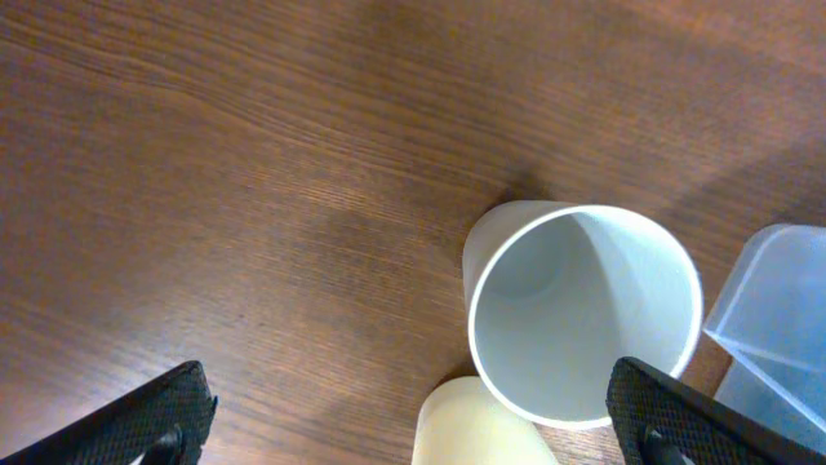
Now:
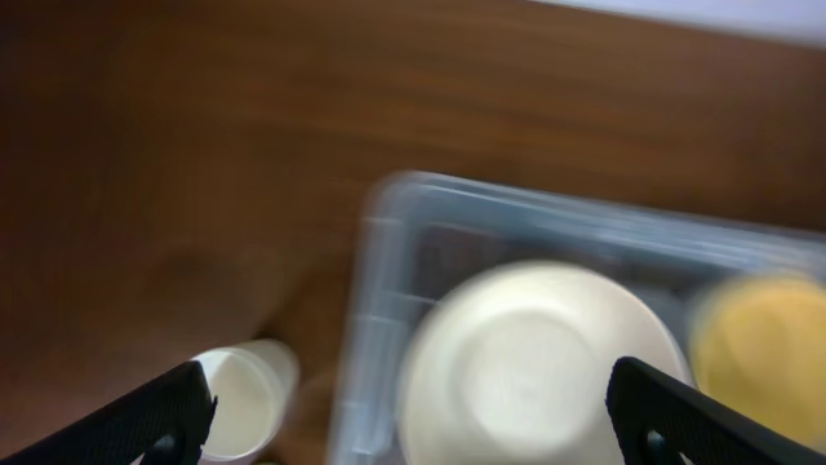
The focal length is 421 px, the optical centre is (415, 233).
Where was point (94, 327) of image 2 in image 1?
[187, 313]
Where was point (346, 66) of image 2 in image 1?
out of view
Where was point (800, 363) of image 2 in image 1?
out of view
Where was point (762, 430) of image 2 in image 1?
on the gripper
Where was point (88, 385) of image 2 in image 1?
hidden
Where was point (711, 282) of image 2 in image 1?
out of view
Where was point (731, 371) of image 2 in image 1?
out of view
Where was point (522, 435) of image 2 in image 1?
out of view
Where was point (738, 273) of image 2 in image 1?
out of view
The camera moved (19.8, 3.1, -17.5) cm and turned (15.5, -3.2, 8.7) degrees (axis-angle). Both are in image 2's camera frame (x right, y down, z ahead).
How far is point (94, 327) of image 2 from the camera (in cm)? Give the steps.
Match in image 1: (187, 313)
Lens distortion: small
Without the rotation = (187, 313) rotated by (-15.5, 3.2, -8.7) degrees = (219, 472)
Shift in y = 472 - 327 = 145 px
Pixels from centre = 472 - 233 = 239 px
Depth = (focal length * move down - pixels from centre * move ahead) / shift = (421 * 3.1 - 239 * (-17.5)) / 145 = (1305.1 - (-4182.5)) / 145 = 5487.6 / 145 = 37.8 cm
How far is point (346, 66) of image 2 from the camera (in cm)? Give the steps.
Match in image 1: out of view, so can't triangulate
Depth: about 38.7 cm
